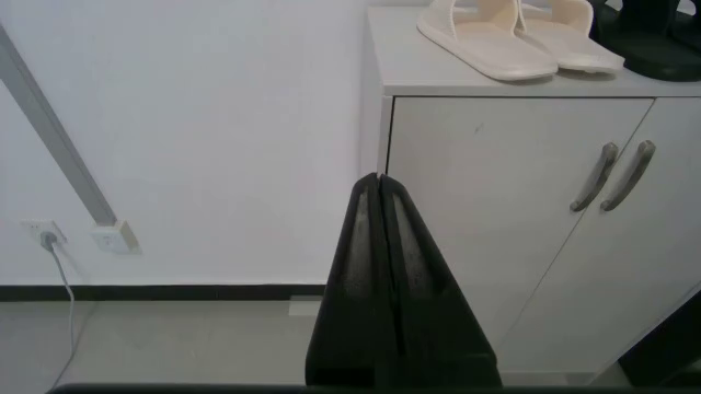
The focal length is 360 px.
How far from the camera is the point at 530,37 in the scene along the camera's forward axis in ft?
0.995

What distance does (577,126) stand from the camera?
0.296 m

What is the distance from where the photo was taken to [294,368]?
73.0 centimetres

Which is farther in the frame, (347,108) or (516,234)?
(347,108)

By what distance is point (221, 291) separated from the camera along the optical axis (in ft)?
2.599

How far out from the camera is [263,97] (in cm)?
51.8

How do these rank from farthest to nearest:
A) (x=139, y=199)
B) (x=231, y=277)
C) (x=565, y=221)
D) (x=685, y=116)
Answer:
(x=231, y=277) → (x=139, y=199) → (x=565, y=221) → (x=685, y=116)

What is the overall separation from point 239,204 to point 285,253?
15.2 cm

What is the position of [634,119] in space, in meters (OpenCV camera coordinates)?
(0.243, -0.068, 0.295)

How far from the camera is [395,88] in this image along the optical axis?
26.4cm

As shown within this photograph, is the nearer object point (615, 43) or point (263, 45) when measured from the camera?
point (615, 43)

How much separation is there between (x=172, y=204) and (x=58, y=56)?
0.878 ft

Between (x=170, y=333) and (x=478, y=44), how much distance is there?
798 mm

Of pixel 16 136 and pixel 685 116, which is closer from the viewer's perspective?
pixel 685 116

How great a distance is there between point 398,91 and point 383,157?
0.191 ft

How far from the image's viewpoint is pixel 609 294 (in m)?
0.461

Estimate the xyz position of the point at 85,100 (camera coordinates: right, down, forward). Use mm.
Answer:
(-377, -145, 510)

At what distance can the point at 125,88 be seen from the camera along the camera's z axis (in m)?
0.501

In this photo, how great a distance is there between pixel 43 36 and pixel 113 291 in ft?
1.782

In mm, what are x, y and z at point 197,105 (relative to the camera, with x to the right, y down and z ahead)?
(-220, -139, 521)

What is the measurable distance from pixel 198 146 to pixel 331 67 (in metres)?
0.245

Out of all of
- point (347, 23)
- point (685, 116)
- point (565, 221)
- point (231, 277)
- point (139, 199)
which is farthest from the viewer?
point (231, 277)

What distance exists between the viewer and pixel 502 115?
28.4 centimetres
